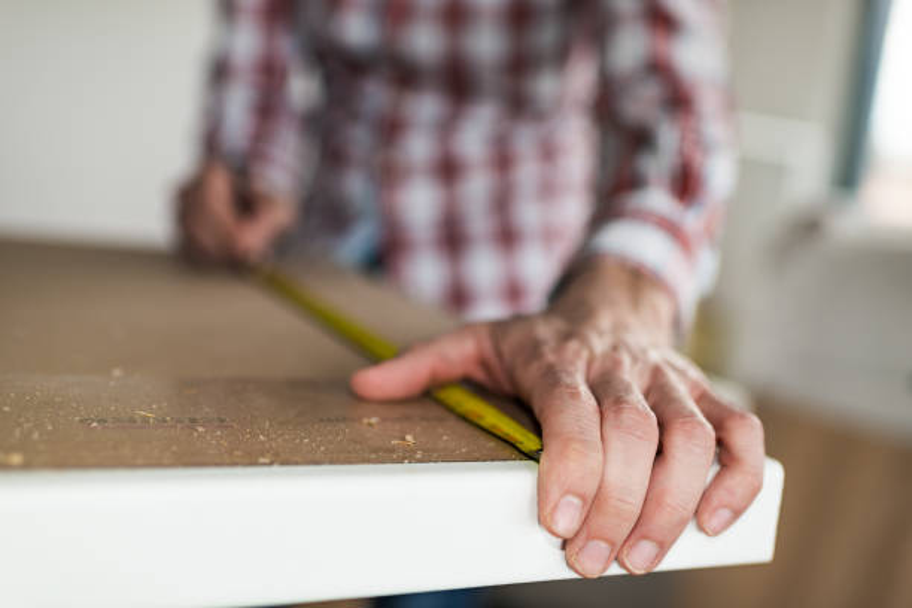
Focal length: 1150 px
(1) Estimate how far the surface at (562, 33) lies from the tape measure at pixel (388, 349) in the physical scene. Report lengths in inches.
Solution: 18.5 in
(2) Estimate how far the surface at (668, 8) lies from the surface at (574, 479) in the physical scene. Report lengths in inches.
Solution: 19.1 in
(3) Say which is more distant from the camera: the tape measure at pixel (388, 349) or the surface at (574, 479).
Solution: the tape measure at pixel (388, 349)
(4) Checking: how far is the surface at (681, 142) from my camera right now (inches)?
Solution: 34.8 in
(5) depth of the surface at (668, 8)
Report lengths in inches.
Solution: 36.4 in
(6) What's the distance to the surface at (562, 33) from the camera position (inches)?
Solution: 45.2 in
